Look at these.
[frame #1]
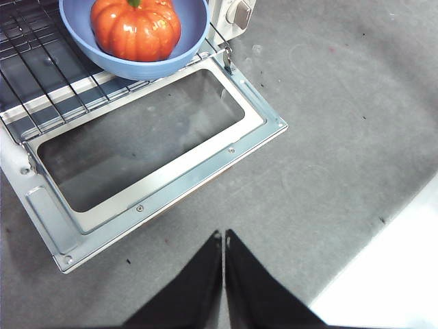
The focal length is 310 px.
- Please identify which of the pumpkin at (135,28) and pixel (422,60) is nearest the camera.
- It looks like the pumpkin at (135,28) is nearer.
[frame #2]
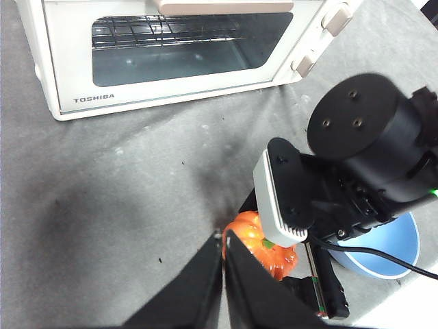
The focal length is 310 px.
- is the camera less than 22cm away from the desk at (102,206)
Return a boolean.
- False
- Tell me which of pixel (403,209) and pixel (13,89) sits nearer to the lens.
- Pixel (403,209) is nearer the lens.
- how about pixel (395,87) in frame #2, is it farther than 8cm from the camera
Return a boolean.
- True
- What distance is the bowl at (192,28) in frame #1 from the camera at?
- I'd estimate 33.6cm.
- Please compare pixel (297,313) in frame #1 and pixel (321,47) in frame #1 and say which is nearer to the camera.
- Pixel (297,313) in frame #1, by the look of it.
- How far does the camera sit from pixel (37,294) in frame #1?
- It's 30.0cm away.
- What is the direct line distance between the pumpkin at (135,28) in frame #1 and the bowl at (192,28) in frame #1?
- Somewhere around 7.0cm.
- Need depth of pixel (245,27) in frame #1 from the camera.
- Close to 42.0cm.
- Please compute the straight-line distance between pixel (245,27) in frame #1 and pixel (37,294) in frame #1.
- ~39.3cm
